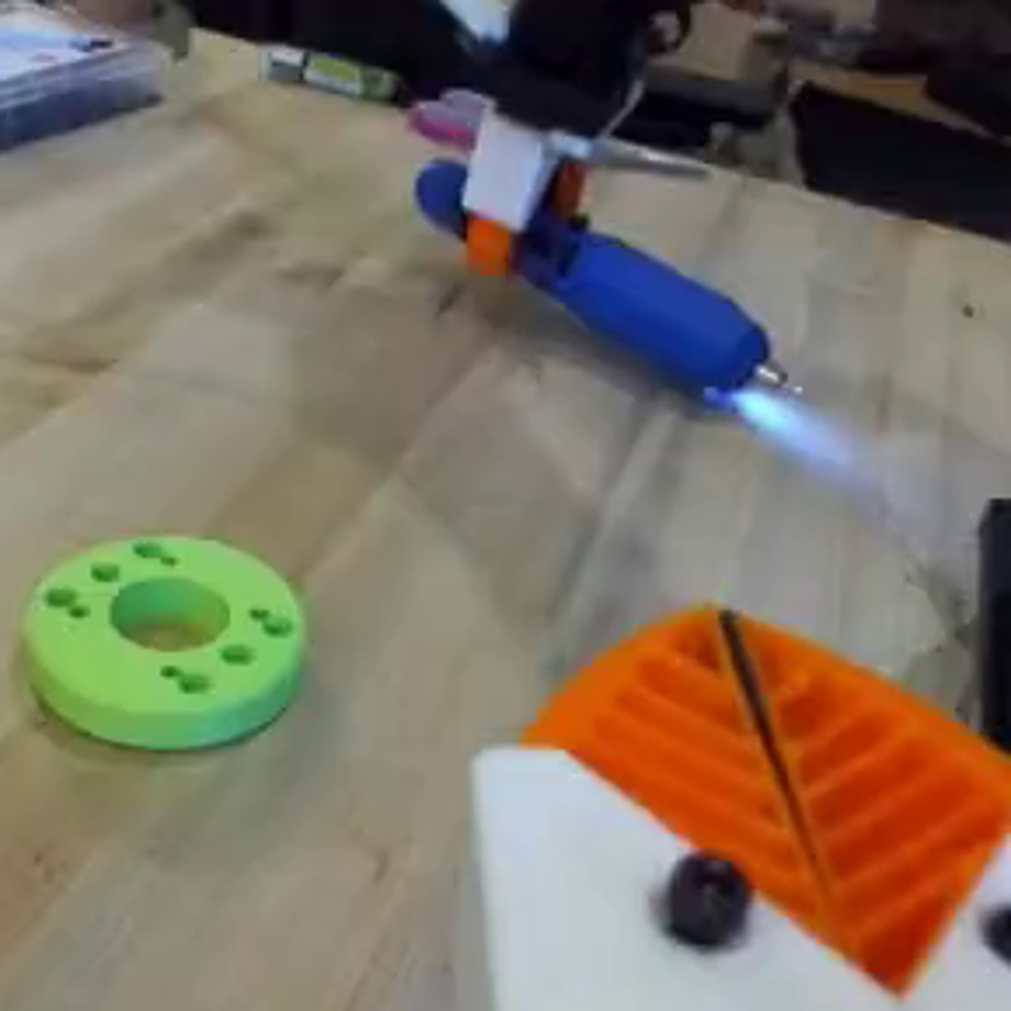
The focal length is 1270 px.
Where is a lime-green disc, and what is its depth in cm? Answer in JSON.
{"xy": [165, 625], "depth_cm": 42.0}
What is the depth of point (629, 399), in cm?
61.6
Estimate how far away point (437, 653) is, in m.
0.441
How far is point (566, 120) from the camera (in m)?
0.561
